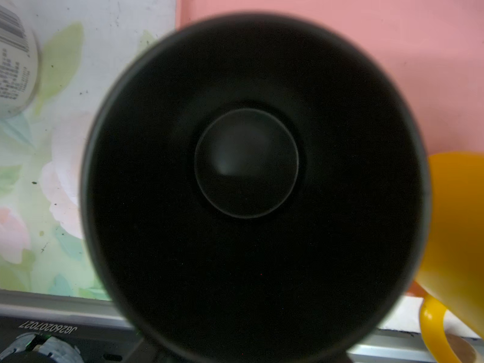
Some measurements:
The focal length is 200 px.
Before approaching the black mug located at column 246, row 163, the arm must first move 0.005 meters to the right and 0.036 meters up.
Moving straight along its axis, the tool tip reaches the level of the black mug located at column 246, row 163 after 0.057 meters.
